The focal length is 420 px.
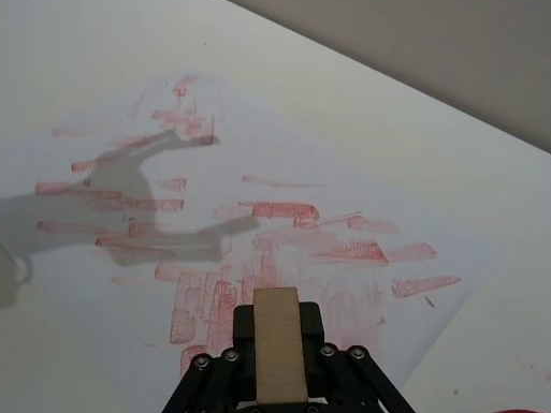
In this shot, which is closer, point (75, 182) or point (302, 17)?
point (75, 182)

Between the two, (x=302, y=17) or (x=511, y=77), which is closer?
(x=511, y=77)

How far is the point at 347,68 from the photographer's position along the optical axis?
0.399 m

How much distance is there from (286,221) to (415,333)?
3.84 inches

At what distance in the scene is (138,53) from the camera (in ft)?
1.274

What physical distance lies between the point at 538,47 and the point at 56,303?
1.185 ft

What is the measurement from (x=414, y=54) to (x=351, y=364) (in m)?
0.322

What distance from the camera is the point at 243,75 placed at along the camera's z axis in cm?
37.7

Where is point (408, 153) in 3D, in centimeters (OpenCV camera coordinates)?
(10.2, -4.0, 32.6)

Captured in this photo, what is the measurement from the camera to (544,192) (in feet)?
1.005

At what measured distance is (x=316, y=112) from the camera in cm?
35.0

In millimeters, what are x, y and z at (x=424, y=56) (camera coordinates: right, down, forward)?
(132, -133, 376)

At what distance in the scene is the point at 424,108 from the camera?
0.365 meters

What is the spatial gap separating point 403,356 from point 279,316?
95 mm

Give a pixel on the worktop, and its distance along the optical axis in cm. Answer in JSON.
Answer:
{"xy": [30, 37], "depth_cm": 39.2}

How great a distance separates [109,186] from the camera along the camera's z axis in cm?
27.2

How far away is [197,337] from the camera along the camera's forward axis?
0.681 feet

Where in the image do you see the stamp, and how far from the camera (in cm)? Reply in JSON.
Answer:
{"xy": [277, 345], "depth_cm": 14.5}

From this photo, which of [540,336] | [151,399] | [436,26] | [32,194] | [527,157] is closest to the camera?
[151,399]
